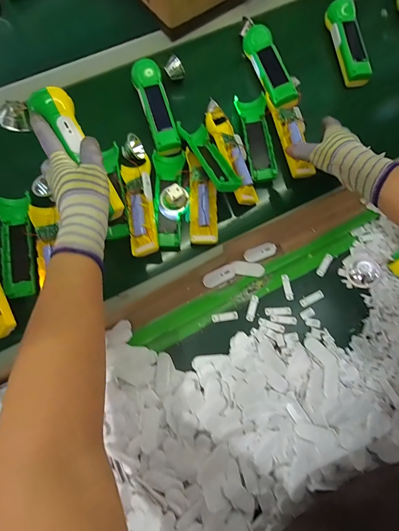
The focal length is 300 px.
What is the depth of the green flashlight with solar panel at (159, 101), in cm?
50.2
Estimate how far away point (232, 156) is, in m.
0.474
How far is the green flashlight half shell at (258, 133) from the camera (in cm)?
50.8
